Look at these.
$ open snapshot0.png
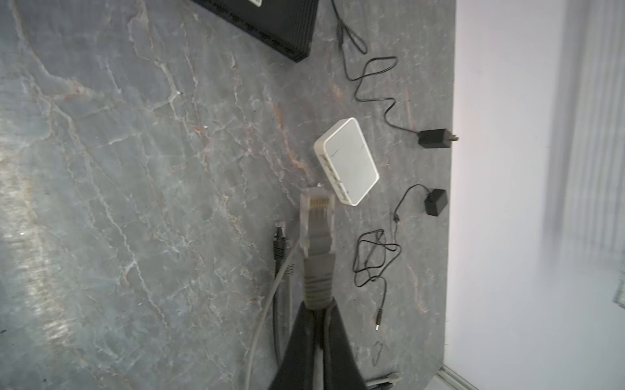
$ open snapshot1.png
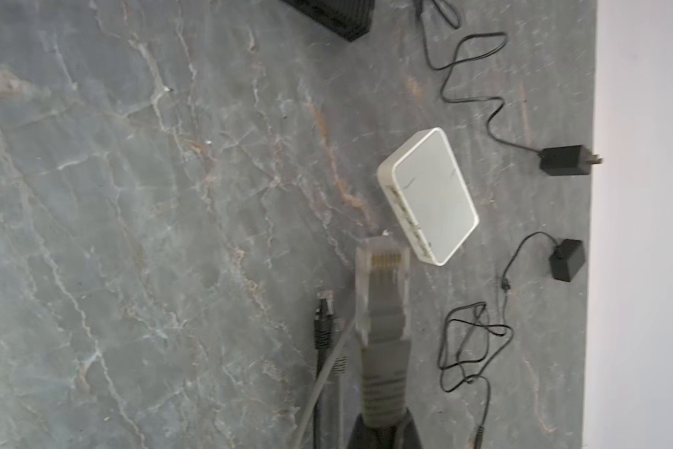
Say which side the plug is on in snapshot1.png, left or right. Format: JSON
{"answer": "right"}
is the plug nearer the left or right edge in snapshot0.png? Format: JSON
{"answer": "right"}
